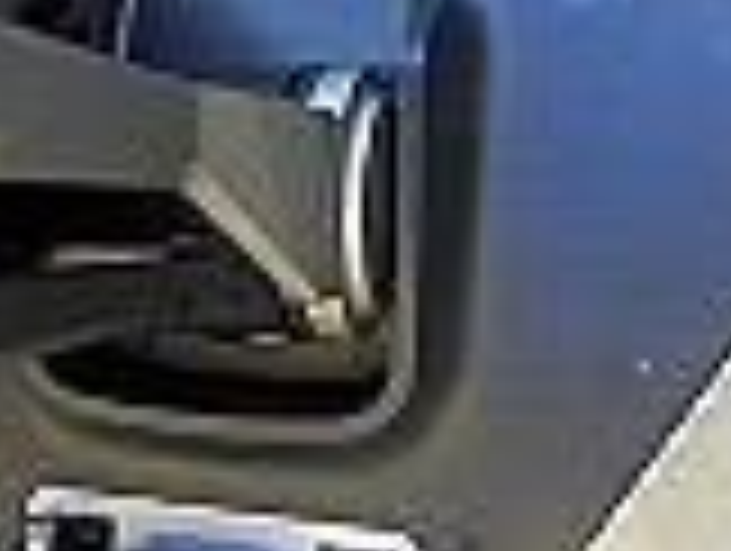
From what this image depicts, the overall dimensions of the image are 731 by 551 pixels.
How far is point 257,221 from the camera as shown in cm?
29.0

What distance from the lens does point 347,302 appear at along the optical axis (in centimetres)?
34.7

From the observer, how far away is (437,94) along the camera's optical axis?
0.396 m

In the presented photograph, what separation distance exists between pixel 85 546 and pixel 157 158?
30.7cm

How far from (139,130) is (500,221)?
20.6cm

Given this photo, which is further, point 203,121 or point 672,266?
point 672,266

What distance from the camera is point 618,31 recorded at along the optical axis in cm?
37.7

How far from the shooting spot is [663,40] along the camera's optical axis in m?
0.372

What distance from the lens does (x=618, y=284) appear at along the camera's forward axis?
376 millimetres

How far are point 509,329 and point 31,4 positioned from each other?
32.1 centimetres

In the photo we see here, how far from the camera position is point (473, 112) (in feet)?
1.286

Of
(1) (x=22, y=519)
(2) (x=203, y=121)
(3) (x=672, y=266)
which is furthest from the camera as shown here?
(1) (x=22, y=519)

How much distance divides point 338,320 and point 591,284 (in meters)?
0.121

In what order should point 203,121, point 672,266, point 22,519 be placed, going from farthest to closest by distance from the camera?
1. point 22,519
2. point 672,266
3. point 203,121

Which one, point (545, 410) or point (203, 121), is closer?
point (203, 121)

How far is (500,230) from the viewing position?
0.388m

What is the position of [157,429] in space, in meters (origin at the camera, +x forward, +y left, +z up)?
(0.431, 0.109, -0.081)

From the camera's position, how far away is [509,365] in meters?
0.388

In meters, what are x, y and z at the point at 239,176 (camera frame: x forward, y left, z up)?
(0.279, 0.043, 0.034)

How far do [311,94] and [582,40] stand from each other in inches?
5.23

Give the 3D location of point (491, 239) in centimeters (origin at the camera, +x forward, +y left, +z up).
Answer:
(38.9, -6.1, 1.7)

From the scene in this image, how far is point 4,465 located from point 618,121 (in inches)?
15.61

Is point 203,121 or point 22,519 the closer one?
point 203,121
